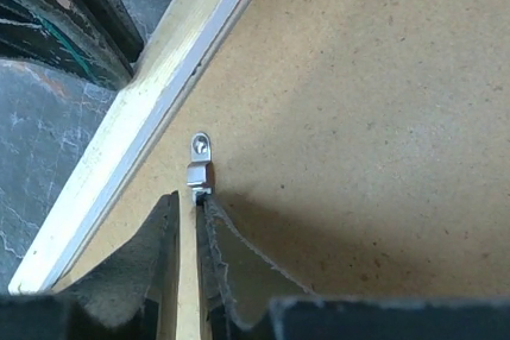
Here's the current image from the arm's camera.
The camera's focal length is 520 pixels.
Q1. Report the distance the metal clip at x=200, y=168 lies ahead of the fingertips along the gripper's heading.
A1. approximately 10 millimeters

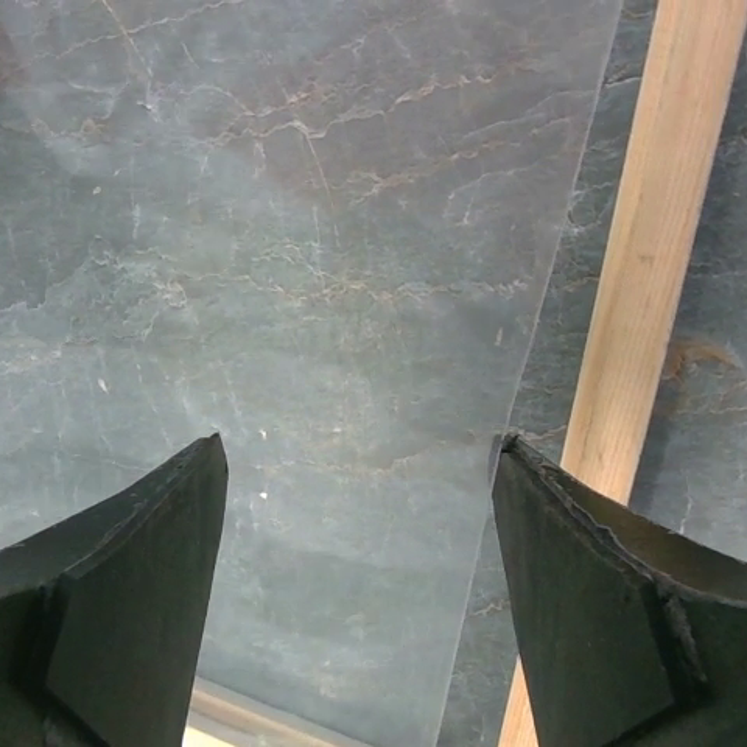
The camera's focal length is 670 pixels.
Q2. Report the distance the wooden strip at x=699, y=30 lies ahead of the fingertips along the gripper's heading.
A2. approximately 90 millimeters

